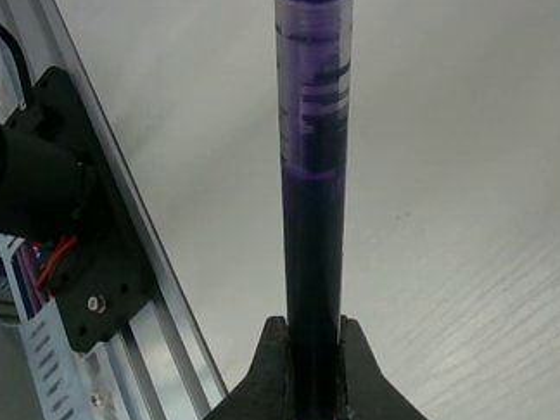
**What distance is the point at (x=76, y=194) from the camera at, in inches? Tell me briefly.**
The z-distance from the camera to the point at (x=76, y=194) is 16.2 in.

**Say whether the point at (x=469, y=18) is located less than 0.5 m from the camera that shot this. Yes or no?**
Yes

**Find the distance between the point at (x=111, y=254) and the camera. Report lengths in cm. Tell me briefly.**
The camera is separated from the point at (x=111, y=254) by 39.7 cm.

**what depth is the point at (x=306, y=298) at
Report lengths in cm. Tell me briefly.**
From where the picture was taken, the point at (x=306, y=298) is about 11.3 cm away.

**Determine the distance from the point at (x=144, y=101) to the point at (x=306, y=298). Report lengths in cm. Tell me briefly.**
Going straight from the point at (x=144, y=101) to the point at (x=306, y=298) covers 33.9 cm.

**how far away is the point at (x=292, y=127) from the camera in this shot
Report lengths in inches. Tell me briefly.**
The point at (x=292, y=127) sits 3.6 in from the camera.

